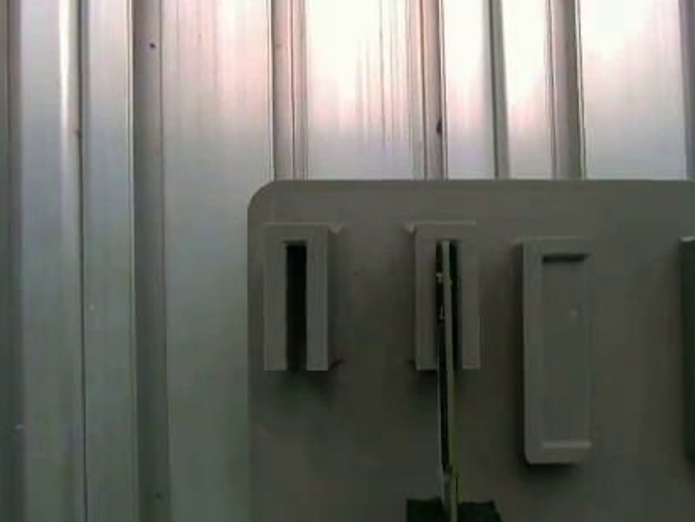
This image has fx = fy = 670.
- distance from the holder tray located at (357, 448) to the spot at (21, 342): 9.9 centimeters
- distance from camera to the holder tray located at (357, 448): 18.1 centimeters
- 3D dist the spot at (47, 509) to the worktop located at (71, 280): 6.4 centimeters
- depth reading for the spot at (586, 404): 16.9 centimeters
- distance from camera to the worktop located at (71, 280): 19.5 centimeters
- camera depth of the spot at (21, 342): 19.5 centimeters
